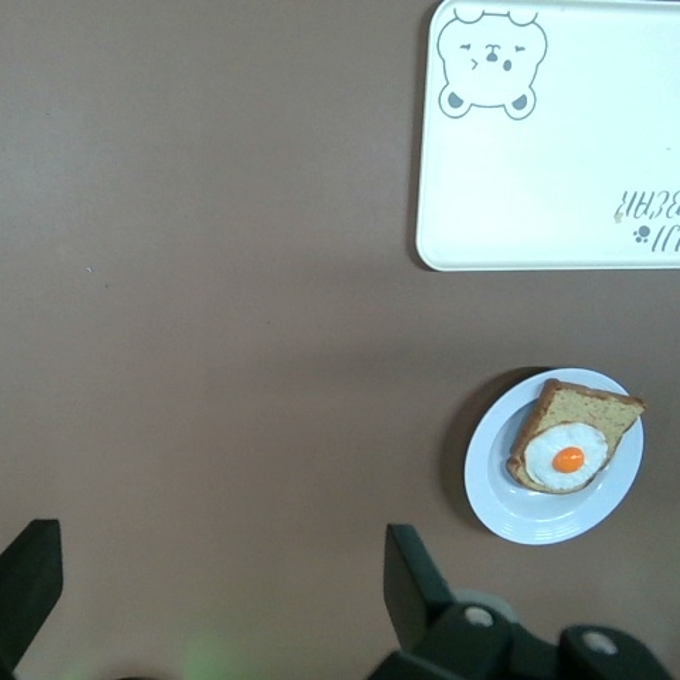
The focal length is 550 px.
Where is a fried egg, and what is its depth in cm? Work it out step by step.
Position in the image: (564, 456)
Opposite edges: (526, 469), (607, 442)
Size in pixels = sqrt((607 - 526)^2 + (469 - 442)^2) = 85 px
Actual size ≈ 9.3 cm
Distance from the camera = focal length * actual size / size in pixels = 550 * 9.3 / 85 = 60.2 cm
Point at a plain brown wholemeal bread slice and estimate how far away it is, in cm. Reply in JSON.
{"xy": [564, 403], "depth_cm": 59.4}
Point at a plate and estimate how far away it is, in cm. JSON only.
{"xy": [524, 516], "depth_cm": 65.2}
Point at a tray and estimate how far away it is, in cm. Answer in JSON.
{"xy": [564, 128], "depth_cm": 57.1}
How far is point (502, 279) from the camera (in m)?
0.605
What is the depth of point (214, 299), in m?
0.573
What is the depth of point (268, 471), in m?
0.626
